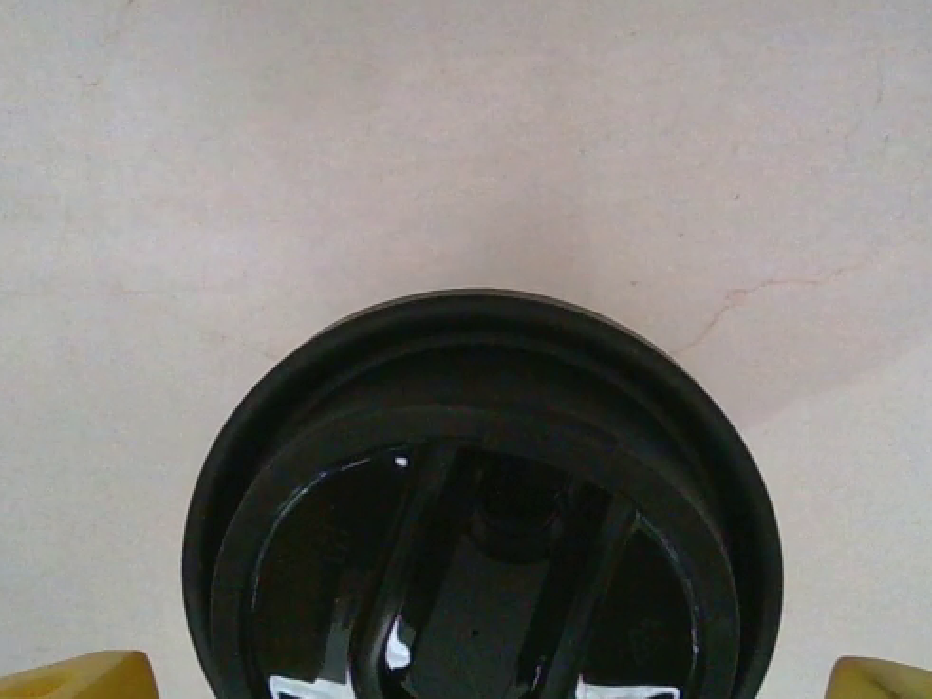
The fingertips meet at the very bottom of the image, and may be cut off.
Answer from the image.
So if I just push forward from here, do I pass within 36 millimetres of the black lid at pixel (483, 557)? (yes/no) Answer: Yes
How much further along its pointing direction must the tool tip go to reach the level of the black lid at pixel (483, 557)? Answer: Approx. 8 millimetres
